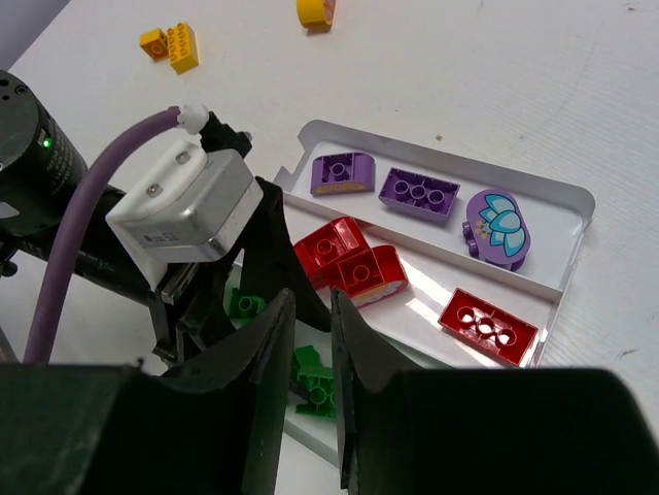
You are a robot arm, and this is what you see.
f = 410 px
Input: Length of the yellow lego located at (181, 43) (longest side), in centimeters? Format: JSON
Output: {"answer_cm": 6.6}
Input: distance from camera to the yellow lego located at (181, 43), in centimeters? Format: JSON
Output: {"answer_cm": 52.2}
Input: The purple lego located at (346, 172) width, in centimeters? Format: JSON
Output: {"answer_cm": 3.8}
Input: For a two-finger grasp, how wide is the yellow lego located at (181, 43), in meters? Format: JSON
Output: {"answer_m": 0.037}
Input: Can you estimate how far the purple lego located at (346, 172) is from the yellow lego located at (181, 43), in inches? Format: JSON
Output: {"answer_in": 12.6}
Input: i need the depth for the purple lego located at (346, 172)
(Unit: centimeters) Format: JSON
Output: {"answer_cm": 38.4}
